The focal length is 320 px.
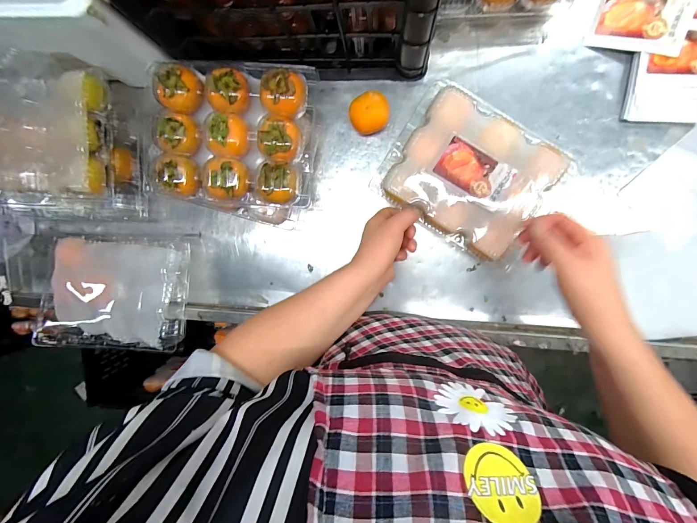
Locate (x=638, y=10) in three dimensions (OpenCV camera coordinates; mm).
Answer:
(365, -317, 407)

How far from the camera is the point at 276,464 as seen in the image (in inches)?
6.57

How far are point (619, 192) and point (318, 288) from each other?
434mm

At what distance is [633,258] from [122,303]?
731mm

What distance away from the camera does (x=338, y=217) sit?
1.623 feet

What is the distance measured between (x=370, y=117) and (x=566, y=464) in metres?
0.405

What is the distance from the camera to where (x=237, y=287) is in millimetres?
527

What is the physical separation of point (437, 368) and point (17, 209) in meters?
0.670

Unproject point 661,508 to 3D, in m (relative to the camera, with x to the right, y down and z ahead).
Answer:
(0.165, 0.130, 0.170)

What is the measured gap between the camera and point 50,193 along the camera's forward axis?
415mm

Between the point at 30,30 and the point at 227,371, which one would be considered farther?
the point at 30,30

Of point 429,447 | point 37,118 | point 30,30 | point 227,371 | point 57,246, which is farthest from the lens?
point 57,246

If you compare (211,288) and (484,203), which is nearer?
(484,203)

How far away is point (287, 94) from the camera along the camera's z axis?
1.264 feet

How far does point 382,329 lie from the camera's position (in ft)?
1.262

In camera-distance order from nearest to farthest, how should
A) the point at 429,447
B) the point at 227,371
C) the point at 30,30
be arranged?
the point at 429,447 < the point at 227,371 < the point at 30,30

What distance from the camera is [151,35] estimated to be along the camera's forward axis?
0.380 metres

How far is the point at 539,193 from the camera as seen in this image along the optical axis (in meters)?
0.412

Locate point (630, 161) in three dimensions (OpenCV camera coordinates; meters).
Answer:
(0.385, -0.136, 0.441)

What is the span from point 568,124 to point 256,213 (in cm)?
44.6

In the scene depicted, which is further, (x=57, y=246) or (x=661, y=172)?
(x=57, y=246)

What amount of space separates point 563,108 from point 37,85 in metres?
0.668

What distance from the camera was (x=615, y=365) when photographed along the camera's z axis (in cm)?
30.5
